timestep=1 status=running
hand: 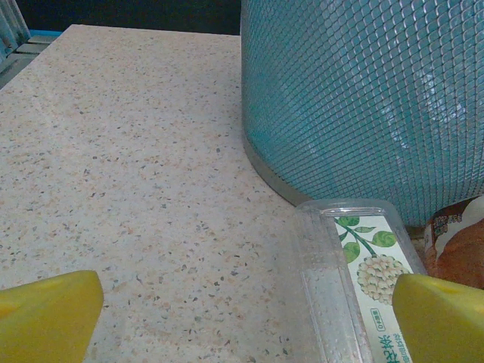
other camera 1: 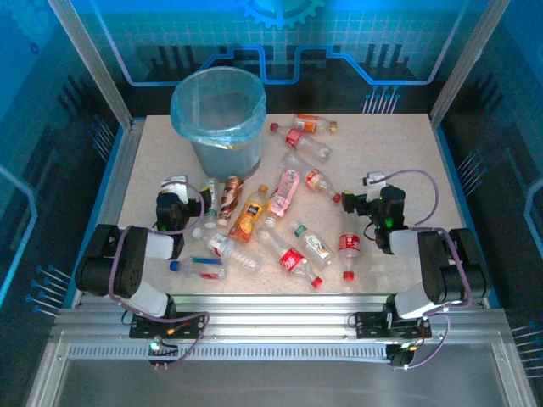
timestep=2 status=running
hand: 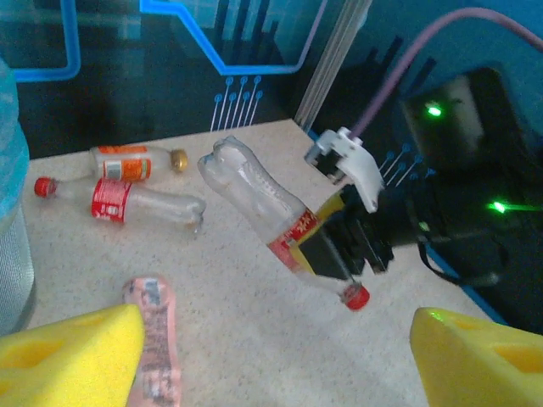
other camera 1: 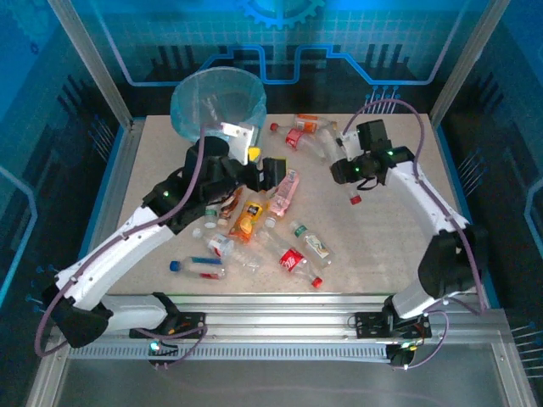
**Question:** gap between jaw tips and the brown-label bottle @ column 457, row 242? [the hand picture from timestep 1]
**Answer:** Approximately 11.8 cm

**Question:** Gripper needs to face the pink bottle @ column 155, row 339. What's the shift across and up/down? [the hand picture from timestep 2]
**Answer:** Left 13.4 cm; down 22.7 cm

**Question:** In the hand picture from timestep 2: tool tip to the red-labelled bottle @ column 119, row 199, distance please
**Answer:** Approximately 44.7 cm

